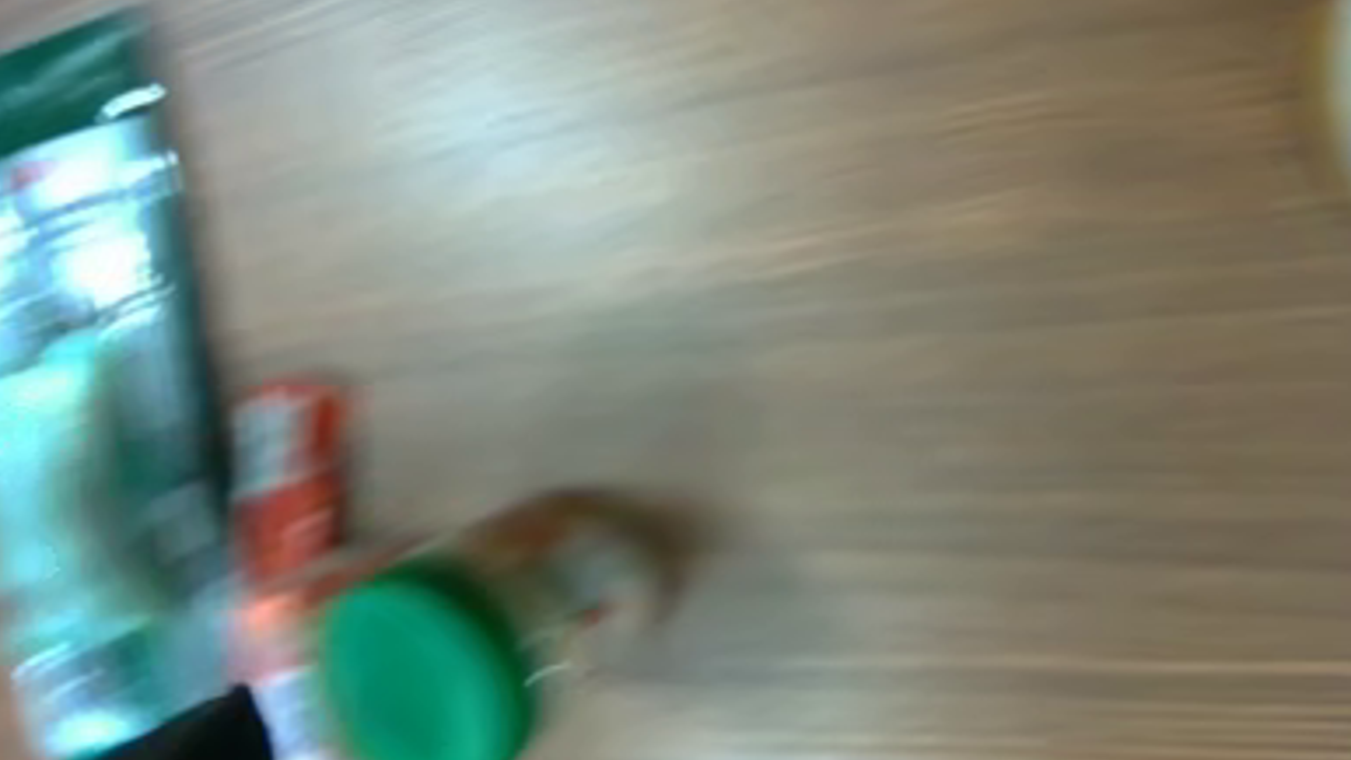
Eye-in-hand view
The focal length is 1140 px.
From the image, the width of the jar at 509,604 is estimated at 56 mm.
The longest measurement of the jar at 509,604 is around 101 mm.
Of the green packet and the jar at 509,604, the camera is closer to the jar.
